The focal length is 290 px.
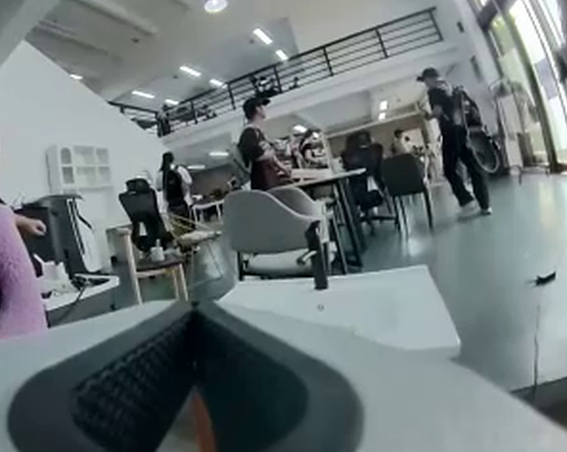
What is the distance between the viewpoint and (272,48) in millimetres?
5959

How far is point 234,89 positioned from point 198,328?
281.51 inches

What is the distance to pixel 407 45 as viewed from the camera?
544.2 centimetres

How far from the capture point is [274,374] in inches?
3.13

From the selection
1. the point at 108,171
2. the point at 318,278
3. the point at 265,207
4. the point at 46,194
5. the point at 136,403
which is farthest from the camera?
the point at 108,171

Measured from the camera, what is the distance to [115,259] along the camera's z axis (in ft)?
12.217

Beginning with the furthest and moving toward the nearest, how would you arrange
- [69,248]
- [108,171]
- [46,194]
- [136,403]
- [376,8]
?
[376,8], [108,171], [46,194], [69,248], [136,403]

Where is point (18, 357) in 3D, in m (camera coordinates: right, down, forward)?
(-0.065, 0.039, 0.055)

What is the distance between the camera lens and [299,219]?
1178 millimetres

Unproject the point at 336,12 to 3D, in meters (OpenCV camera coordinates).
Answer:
(1.432, -4.545, 5.441)

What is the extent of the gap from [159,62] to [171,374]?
7.432 metres

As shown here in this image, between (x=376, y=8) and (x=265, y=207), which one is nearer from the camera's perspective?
(x=265, y=207)

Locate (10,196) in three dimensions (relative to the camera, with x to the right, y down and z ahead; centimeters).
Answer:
(-306.0, -17.9, 237.0)

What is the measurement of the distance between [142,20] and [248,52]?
262.8 centimetres

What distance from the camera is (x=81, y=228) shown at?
2.354m

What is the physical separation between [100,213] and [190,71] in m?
4.412

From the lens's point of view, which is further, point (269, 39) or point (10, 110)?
point (269, 39)

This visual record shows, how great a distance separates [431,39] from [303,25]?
2.801 m

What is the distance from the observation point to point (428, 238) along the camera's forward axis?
285.3 cm

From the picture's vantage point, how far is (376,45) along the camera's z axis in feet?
18.286

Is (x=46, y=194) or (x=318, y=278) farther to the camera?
(x=46, y=194)

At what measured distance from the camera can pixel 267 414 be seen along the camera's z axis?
0.082 m

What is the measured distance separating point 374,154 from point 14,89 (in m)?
4.558
